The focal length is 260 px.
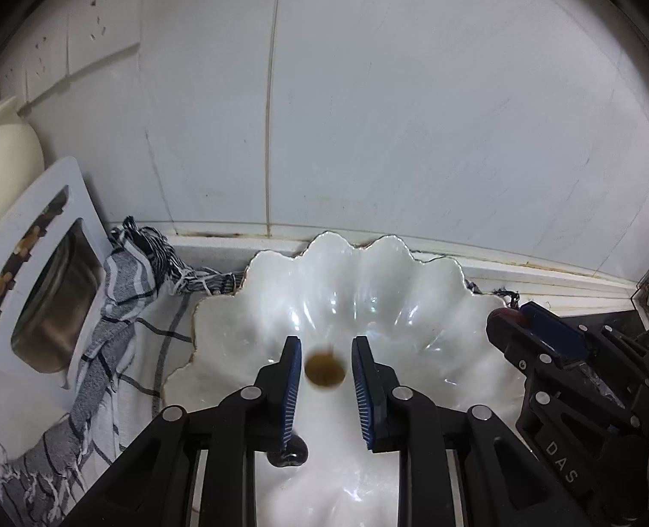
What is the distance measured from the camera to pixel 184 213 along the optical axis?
235 mm

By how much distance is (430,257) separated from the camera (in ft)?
0.885

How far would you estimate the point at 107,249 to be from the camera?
0.690ft

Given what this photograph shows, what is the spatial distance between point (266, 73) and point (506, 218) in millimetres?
272

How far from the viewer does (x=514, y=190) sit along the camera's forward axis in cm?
21.2

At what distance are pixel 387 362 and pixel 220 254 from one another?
19.3 cm

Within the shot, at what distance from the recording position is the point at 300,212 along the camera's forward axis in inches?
9.54

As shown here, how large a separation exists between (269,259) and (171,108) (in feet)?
0.501

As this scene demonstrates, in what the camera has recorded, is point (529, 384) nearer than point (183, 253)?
Yes

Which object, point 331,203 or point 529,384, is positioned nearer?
point 529,384

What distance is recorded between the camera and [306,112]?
0.172 meters

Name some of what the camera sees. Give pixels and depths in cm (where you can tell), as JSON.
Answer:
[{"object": "blurred brown-yellow fruit", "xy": [325, 370], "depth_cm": 21.0}, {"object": "white shell-shaped dish", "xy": [414, 329], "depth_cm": 24.2}, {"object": "striped cloth", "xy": [124, 294], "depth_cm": 19.9}, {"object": "metal tin", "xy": [51, 303]}, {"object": "dark fruit", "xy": [289, 455], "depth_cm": 14.2}]

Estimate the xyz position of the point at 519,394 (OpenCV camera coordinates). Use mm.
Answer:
(170, 111, 160)

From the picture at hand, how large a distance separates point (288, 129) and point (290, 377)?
17.4 centimetres

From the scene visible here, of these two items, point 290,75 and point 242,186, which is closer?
point 290,75

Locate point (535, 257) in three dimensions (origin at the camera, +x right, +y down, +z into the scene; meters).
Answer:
(0.297, -0.013, 0.284)

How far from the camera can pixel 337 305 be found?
236 millimetres

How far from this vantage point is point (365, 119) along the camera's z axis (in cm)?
17.6
